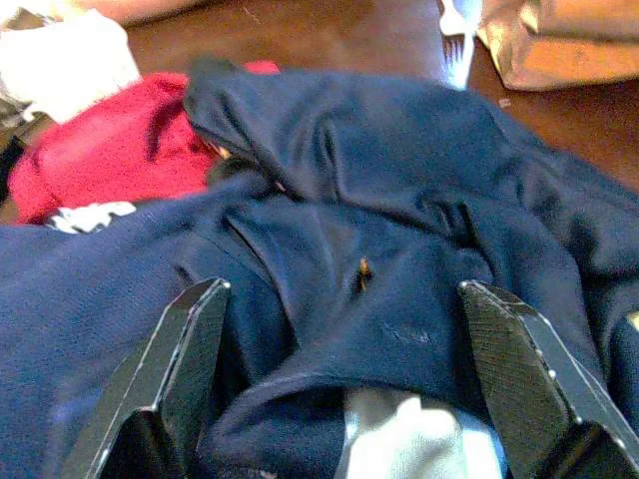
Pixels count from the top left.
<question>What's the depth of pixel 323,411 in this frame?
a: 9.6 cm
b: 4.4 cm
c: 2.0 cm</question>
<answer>a: 9.6 cm</answer>
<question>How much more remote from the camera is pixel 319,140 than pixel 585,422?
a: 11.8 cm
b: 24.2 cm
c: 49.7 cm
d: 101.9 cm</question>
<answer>a: 11.8 cm</answer>
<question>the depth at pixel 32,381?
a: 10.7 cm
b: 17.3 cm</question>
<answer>a: 10.7 cm</answer>
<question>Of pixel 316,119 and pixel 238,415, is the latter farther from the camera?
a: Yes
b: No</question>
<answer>b: No</answer>
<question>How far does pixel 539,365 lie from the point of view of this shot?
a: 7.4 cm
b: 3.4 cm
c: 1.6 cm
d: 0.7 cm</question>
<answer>a: 7.4 cm</answer>
